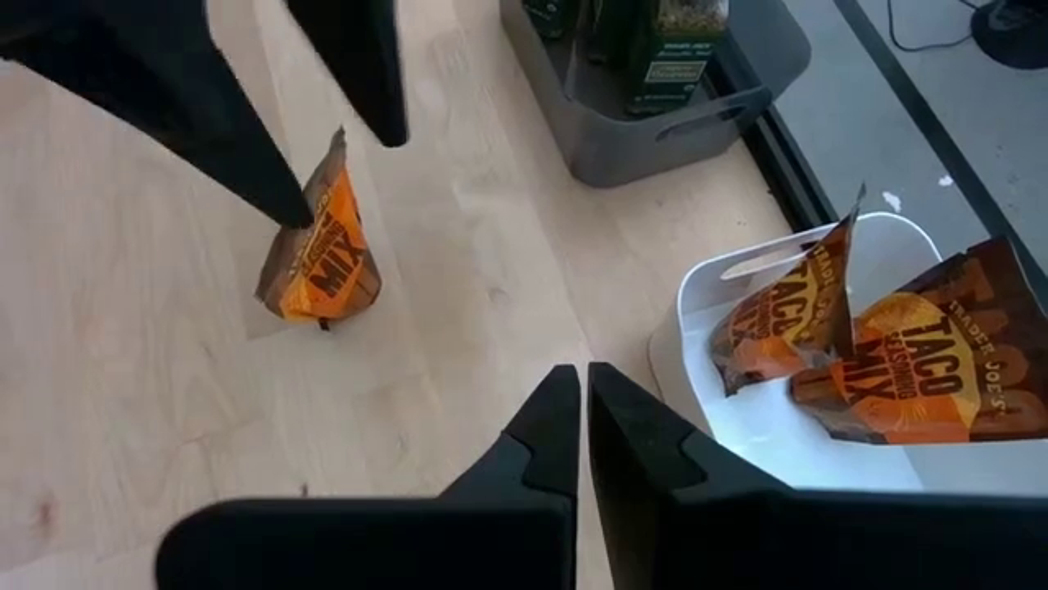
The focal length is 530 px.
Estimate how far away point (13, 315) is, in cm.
30.2
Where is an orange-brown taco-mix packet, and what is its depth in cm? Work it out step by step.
Location: (940, 382)
Edge pixels: (917, 278), (921, 444)
Size in the image = √((921 - 917)² + (444 - 278)²) = 166 px
Actual size ≈ 7.7 cm
Distance = focal length × actual size / size in the image = 530 × 7.7 / 166 = 24.6 cm
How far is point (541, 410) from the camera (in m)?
0.08
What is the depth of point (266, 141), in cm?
13.7
